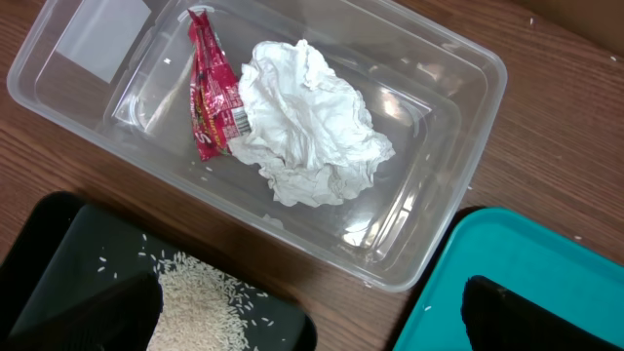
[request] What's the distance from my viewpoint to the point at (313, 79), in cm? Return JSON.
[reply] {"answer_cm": 30.7}
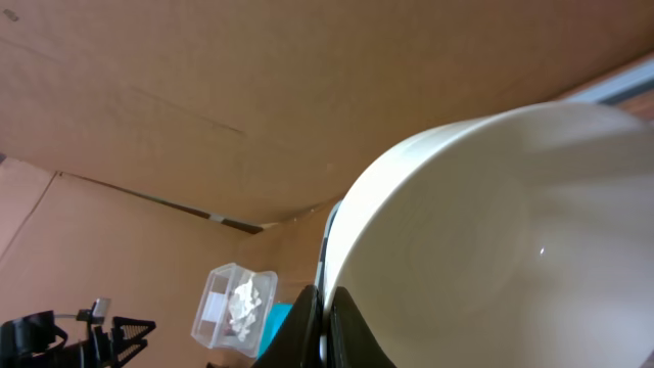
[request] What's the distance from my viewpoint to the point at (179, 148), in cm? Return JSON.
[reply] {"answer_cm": 59.1}
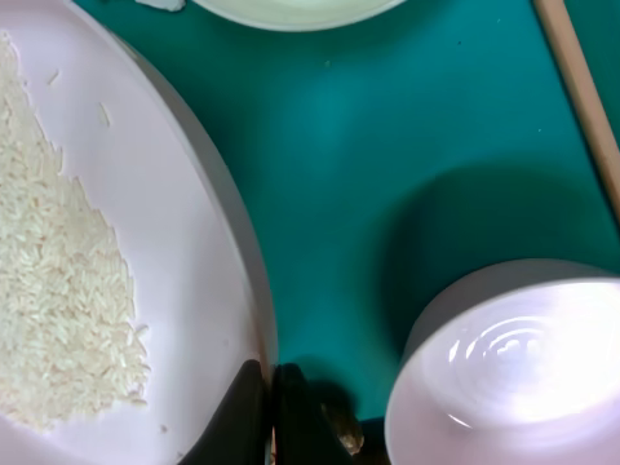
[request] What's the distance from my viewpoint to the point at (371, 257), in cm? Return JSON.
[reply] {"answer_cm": 18.8}
